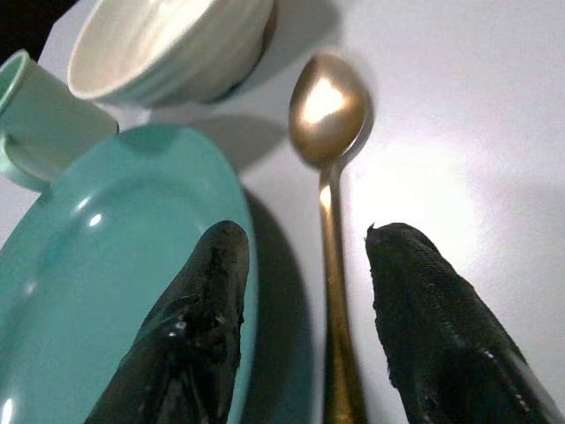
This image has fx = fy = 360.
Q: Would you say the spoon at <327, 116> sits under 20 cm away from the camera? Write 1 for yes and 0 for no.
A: 1
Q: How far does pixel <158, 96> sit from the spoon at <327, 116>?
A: approximately 8.4 cm
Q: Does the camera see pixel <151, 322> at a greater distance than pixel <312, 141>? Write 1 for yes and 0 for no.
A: 0
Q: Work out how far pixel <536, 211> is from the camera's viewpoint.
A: approximately 11.3 cm
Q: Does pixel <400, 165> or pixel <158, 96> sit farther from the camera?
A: pixel <158, 96>
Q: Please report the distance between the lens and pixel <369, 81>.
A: approximately 17.0 cm
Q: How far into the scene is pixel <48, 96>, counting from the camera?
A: approximately 25.0 cm
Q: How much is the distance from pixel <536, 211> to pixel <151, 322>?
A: approximately 11.7 cm
